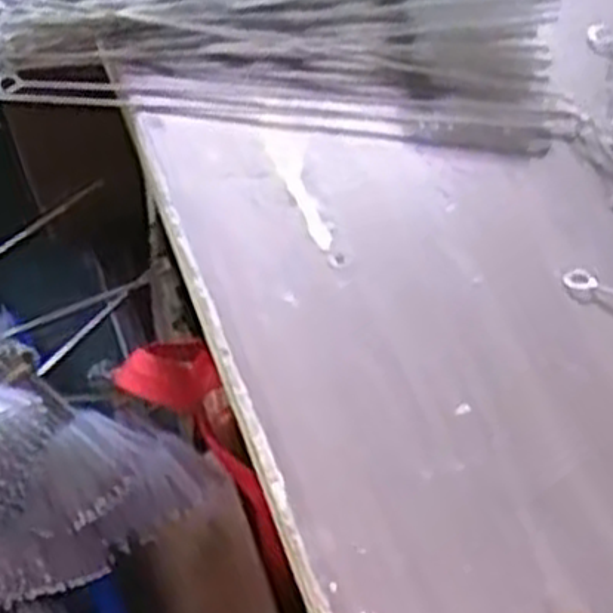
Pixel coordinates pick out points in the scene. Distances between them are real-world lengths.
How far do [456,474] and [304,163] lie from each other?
0.142 m

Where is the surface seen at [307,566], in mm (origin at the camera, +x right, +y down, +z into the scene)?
(0, 80, 342)

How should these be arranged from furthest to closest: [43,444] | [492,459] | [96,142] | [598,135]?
[96,142]
[43,444]
[598,135]
[492,459]

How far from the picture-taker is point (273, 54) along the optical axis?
47.6cm

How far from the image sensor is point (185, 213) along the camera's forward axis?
42.6 centimetres

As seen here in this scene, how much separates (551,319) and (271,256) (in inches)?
4.06

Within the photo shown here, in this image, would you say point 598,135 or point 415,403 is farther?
point 598,135

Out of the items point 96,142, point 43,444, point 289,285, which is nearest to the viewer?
point 289,285

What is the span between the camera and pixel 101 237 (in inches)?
47.81

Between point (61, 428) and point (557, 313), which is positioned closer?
point (557, 313)

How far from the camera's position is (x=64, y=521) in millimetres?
713

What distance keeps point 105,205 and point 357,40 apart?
2.469 feet

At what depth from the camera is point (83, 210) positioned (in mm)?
1179

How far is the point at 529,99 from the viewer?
466mm

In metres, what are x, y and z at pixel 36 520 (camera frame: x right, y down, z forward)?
(-0.176, 0.139, 0.709)

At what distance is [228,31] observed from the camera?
47.9 centimetres

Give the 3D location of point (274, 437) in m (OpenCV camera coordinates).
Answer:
(-0.011, 0.044, 0.370)

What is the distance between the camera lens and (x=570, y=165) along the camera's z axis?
454mm

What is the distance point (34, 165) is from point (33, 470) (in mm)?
475

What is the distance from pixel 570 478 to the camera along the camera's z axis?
37.0cm

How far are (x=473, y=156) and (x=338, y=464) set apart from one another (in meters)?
0.156

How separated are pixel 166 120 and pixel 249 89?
3.8 centimetres

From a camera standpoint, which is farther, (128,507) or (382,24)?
(128,507)
